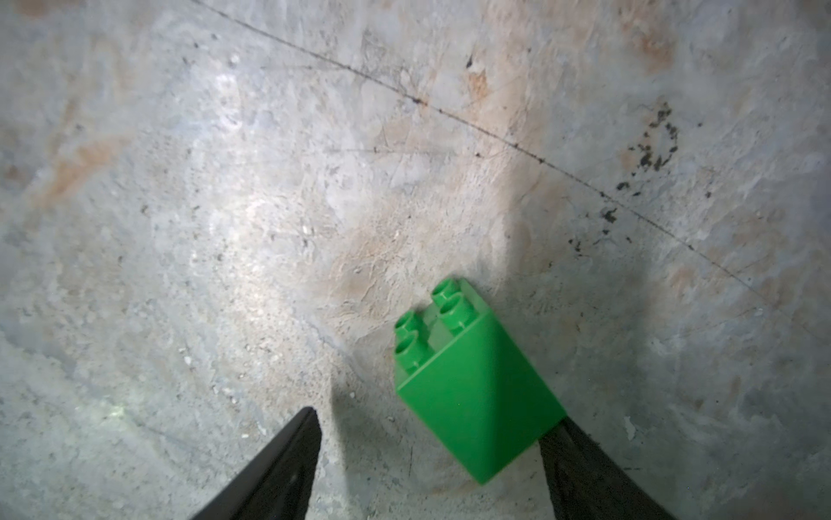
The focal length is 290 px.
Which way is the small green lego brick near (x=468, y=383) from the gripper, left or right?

Right

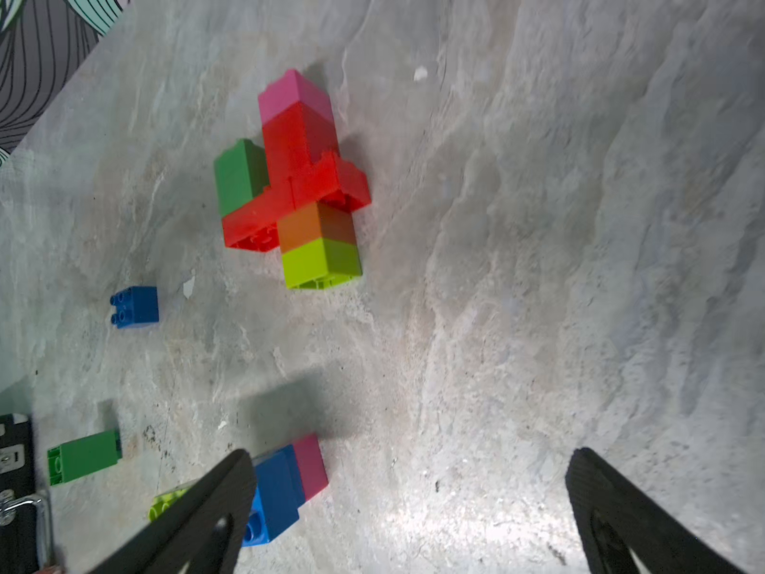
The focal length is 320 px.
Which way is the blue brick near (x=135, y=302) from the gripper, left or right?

Left

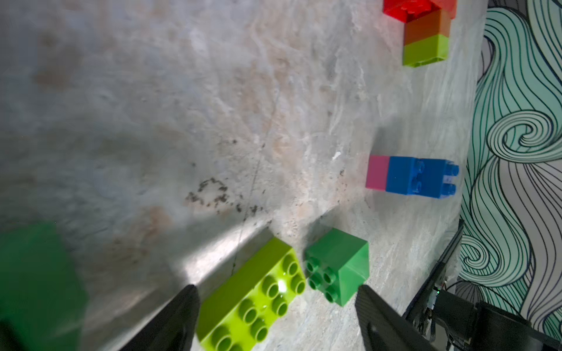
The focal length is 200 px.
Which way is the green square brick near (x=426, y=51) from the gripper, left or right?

Right

